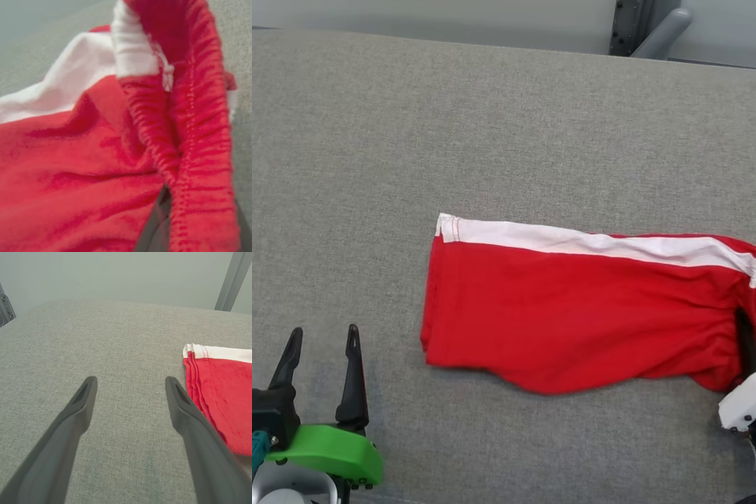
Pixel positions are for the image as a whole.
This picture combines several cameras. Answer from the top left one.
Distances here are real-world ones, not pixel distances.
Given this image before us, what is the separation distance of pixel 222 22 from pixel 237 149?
0.095 meters

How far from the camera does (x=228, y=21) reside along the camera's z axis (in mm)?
152

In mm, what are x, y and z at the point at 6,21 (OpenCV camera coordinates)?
(-292, -262, 734)

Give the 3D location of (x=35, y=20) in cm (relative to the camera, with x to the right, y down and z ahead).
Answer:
(-21.8, -26.1, 71.1)

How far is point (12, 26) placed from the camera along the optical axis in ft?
2.443

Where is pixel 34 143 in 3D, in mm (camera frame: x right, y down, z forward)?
(-51, 11, 162)

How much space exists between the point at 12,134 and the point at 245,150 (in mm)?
136

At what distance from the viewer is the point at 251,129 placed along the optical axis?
0.102 metres

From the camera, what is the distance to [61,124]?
153 mm

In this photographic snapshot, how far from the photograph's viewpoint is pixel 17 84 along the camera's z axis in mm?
273

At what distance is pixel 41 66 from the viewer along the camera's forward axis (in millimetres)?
272

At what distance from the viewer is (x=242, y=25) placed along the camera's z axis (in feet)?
0.468

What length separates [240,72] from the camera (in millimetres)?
123

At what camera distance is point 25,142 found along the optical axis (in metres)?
0.164

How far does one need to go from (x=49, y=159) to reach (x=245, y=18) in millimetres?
140
